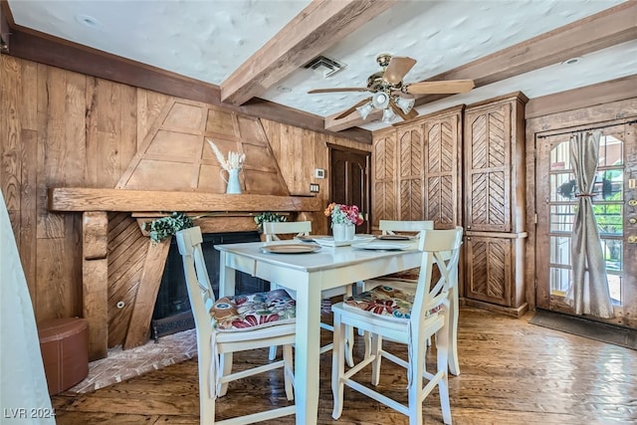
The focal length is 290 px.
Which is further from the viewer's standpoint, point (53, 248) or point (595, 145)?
point (595, 145)

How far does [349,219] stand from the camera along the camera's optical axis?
2.00 m

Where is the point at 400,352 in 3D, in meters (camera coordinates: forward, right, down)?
(2.32, 0.66, 1.12)

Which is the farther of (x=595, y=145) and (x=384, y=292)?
(x=595, y=145)

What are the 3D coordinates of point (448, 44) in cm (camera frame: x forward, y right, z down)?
(217, 97, -126)

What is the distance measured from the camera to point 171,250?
2742 millimetres

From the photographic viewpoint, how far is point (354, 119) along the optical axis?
3.64 m

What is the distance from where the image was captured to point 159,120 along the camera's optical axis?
263 cm

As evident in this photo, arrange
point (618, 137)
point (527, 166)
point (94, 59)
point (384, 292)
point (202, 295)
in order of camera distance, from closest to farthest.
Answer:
point (202, 295), point (384, 292), point (94, 59), point (618, 137), point (527, 166)

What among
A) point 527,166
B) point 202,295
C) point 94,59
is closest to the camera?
point 202,295

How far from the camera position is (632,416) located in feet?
5.23

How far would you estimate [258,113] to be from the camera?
10.8 ft

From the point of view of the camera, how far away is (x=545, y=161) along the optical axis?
10.7ft

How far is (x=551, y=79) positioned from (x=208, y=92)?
3.36m

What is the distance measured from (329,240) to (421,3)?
161cm

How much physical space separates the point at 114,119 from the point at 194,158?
0.68 metres

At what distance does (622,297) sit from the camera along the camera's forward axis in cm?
281

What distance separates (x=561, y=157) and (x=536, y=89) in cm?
79

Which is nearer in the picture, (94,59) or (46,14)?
(46,14)

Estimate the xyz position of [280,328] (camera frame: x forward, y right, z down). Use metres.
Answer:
(1.43, -0.19, 0.57)

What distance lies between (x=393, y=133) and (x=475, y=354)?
3047mm

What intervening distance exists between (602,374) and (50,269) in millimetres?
3972

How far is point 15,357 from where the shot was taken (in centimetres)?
116
